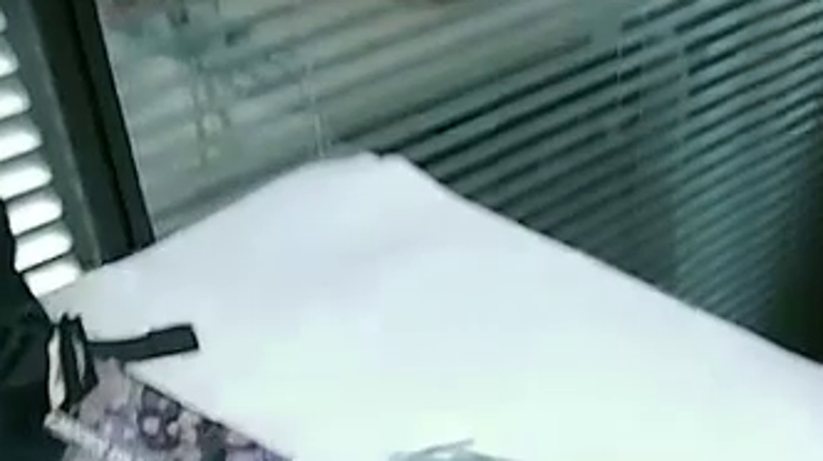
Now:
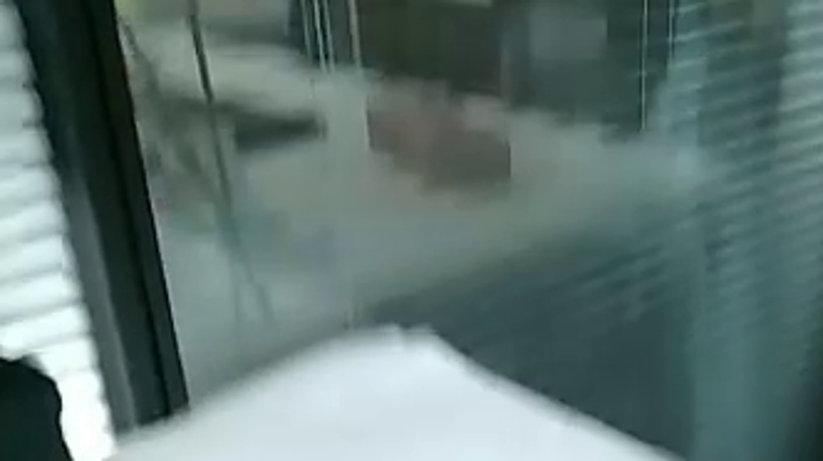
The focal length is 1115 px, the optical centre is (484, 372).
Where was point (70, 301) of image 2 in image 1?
[17, 122]
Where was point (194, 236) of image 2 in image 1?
[149, 53]
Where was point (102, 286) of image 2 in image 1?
[51, 105]
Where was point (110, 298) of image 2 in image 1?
[60, 119]
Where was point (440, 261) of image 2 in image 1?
[411, 78]
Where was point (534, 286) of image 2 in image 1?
[511, 105]
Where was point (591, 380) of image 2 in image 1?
[570, 205]
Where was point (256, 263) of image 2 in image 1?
[215, 81]
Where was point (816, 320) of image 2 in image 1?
[802, 140]
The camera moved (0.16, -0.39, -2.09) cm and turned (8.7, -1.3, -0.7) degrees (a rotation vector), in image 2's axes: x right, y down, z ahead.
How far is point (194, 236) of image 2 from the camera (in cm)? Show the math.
Same point in image 1: (149, 53)
Lens distortion: small
With the camera's turn undone = (149, 53) rotated by (-8.7, 1.3, 0.7) degrees = (189, 228)
Shift in y = 228 − 236 = -8 px, too small to triangulate
Estimated depth ≈ 70.3 cm
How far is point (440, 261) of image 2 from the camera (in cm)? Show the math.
Same point in image 1: (411, 78)
Lens distortion: small
With the camera's turn undone = (411, 78) rotated by (-8.7, 1.3, 0.7) degrees = (441, 253)
Shift in y = 253 − 261 = -8 px, too small to triangulate
Estimated depth ≈ 83.7 cm
